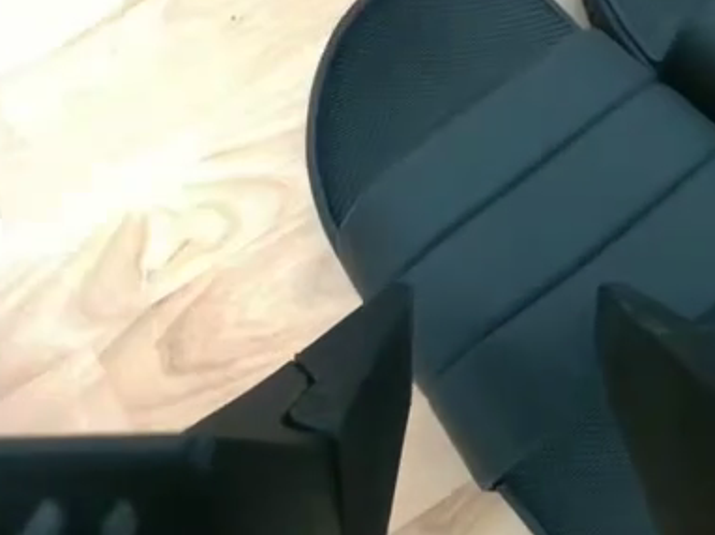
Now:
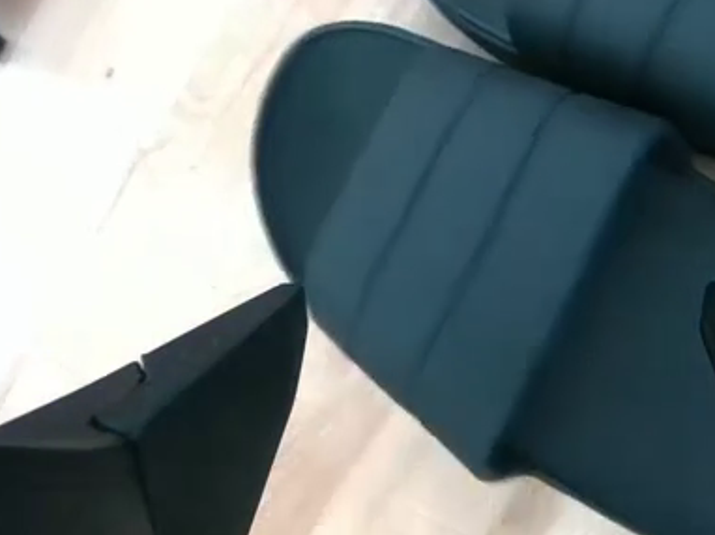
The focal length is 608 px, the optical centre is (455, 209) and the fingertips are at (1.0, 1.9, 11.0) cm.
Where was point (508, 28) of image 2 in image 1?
[673, 51]
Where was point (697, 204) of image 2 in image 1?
out of view
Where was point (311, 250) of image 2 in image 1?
[364, 193]
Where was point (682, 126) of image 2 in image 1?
out of view
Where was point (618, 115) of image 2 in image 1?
out of view
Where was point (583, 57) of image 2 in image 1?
out of view
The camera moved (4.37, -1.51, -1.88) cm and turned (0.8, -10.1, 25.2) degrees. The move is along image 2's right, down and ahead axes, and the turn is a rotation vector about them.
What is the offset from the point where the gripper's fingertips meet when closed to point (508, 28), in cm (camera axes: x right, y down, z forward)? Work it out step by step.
In image 1: (673, 51)
Lens distortion: small
Corrected for the turn = (673, 51) rotated by (-0.8, 10.1, -25.2) degrees = (703, -58)
Shift in x = 703 − 508 = 195 px
Pixels from centre = 703 − 455 = 248 px
Depth = (focal length × move right − pixels from centre × move ahead) / shift = (608 × 4.37 − 248 × (-1.88)) / 195 = (2656.96 − (-466.24)) / 195 = 3123.2 / 195 = 16.0 cm
Right of the camera = (x − centre x) × depth / focal length = (508 − 455) × 16.0 / 608 = 1.4 cm
Down from the camera = (y − centre y) × depth / focal length = (28 − 209) × 16.0 / 608 = -4.8 cm
From the fingertips = (right, down, depth) − fingertips = (1.4, -4.8, 16.0) − (1.0, 1.9, 11.0) = (0.4, -6.7, 5.0) cm
Between the fingers? no
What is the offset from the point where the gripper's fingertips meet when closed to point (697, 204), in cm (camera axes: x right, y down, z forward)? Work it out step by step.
In image 1: out of view, so can't triangulate
Depth ≈ 15.6 cm
Right of the camera = (x − centre x) × depth / focal length = (697 − 455) × 15.6 / 608 = 6.2 cm
Down from the camera = (y − centre y) × depth / focal length = (204 − 209) × 15.6 / 608 = -0.1 cm
From the fingertips = (right, down, depth) − fingertips = (6.2, -0.1, 15.6) − (1.0, 1.9, 11.0) = (5.2, -2.0, 4.6) cm
Between the fingers? no
